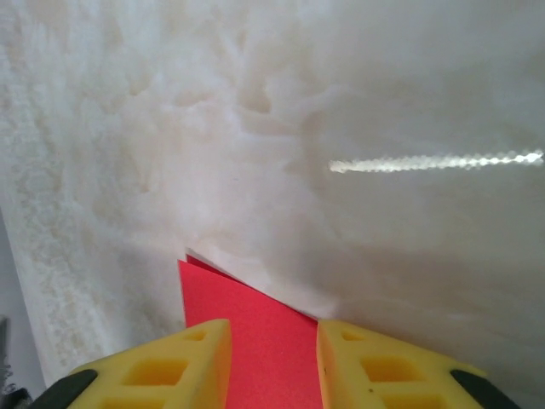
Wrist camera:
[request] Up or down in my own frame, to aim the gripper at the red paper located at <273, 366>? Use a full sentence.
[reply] For pointing at the red paper located at <273, 366>, the required vertical shift in the gripper frame is down.
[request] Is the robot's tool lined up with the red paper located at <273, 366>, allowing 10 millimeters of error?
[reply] no
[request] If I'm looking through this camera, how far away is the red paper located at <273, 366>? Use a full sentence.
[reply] The estimated depth of the red paper located at <273, 366> from the camera is 119 millimeters.
